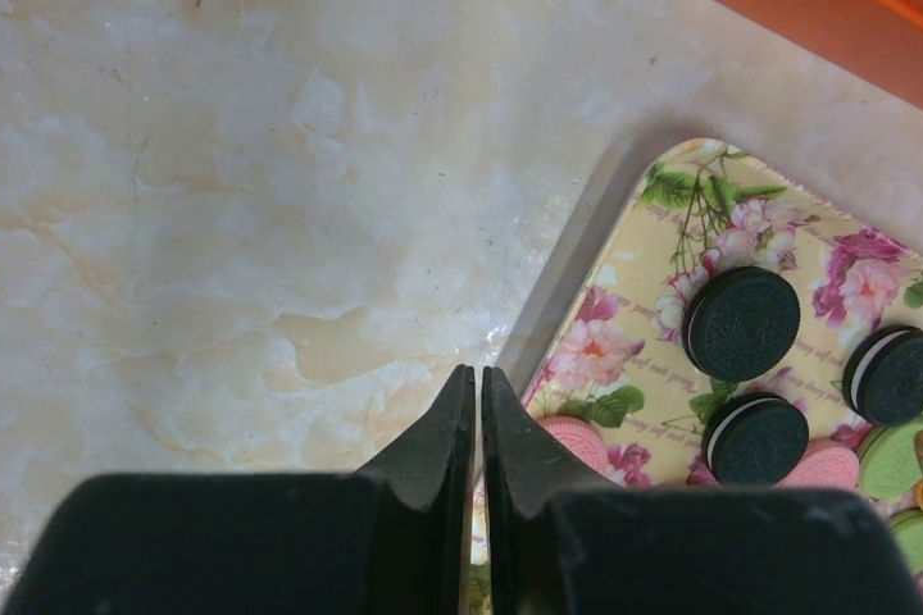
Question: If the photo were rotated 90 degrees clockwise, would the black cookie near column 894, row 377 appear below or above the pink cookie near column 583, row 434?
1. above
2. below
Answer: 2

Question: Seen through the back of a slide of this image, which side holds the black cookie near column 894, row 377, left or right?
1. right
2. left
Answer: 2

